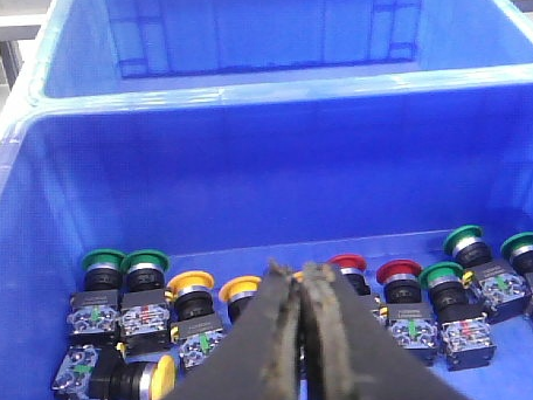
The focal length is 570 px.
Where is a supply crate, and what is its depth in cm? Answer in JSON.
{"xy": [219, 18], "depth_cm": 71.6}
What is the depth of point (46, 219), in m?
0.41
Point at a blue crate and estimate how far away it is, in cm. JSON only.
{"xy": [213, 181], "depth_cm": 46.0}
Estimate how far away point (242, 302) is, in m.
0.44
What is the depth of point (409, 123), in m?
0.45
